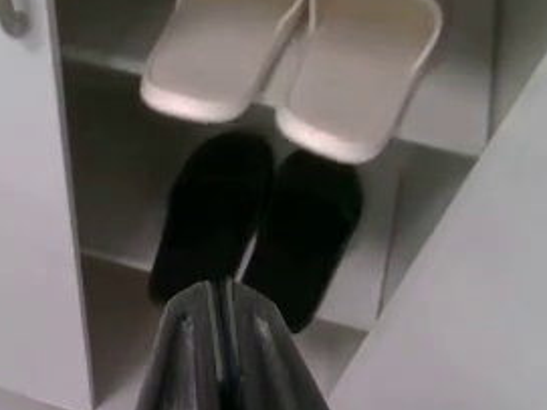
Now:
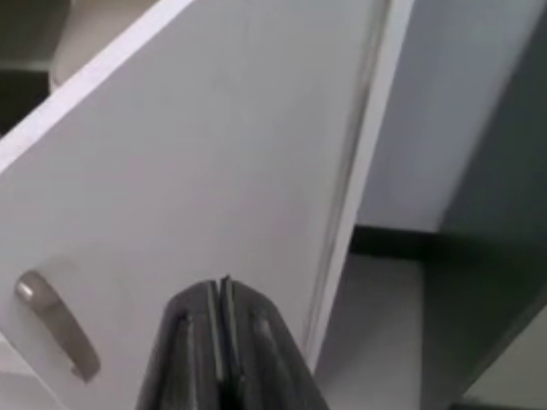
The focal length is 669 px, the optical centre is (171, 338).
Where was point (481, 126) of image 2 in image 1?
hidden
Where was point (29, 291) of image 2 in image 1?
moved
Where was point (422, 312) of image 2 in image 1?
out of view
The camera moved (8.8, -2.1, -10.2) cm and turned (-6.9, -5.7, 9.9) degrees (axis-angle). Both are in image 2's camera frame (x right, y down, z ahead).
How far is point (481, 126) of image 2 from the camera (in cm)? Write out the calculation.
Match in image 1: hidden, so can't triangulate
Depth by eye ≈ 85.4 cm
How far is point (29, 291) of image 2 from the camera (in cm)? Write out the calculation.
Match in image 1: it moved, so can't triangulate
Depth by eye ≈ 28.2 cm
